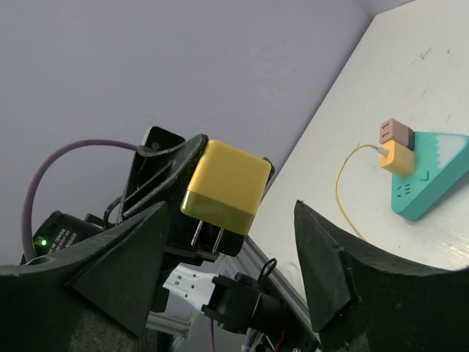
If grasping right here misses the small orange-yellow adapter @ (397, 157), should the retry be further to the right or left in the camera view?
right
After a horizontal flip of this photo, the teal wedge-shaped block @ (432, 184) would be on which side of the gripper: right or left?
left
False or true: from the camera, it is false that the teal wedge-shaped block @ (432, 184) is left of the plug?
true
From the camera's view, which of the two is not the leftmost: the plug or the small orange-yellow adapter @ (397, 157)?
the small orange-yellow adapter
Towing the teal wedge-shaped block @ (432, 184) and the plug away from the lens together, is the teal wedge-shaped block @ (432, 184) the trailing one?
no
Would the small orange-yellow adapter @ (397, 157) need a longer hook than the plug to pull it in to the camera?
yes
